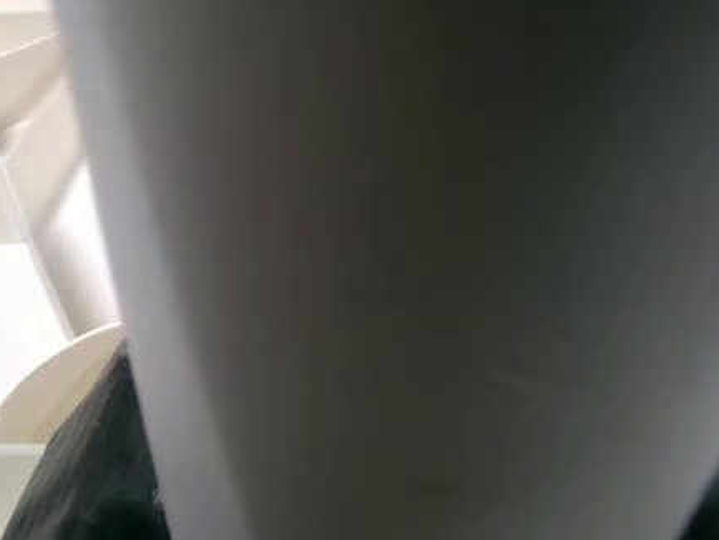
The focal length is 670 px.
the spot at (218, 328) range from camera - 5 cm.
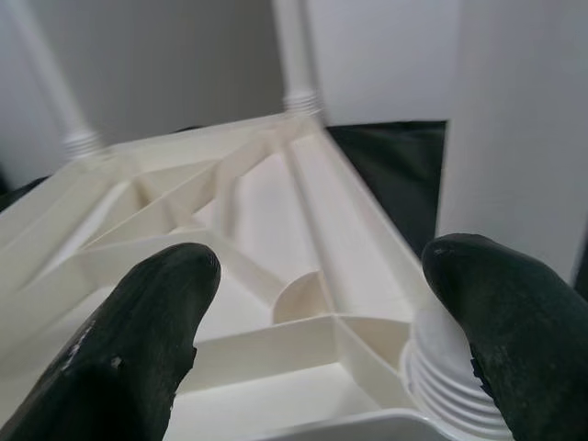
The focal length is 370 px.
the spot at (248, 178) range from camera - 49 cm.
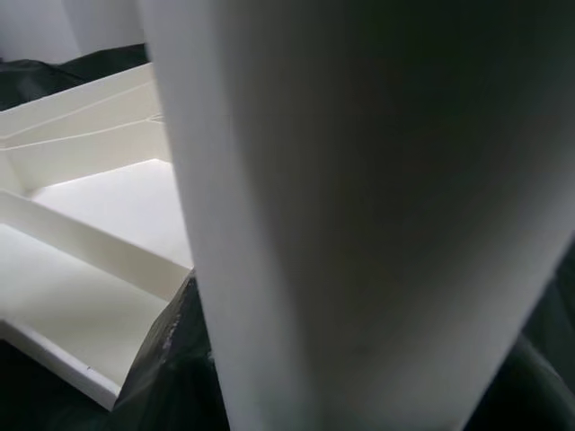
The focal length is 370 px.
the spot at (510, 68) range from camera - 4 cm.
